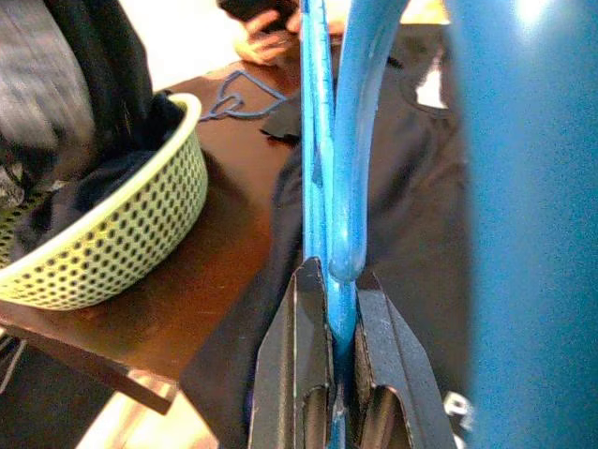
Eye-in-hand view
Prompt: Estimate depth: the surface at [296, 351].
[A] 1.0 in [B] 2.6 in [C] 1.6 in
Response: B

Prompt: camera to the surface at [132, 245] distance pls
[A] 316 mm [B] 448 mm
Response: A

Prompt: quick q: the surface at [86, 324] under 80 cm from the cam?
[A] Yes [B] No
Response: A

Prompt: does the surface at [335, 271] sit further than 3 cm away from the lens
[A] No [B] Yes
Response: B

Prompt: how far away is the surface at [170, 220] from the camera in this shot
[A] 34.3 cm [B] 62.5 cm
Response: A

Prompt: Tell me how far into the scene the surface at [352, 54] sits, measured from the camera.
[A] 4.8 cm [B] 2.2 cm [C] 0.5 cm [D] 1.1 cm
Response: A

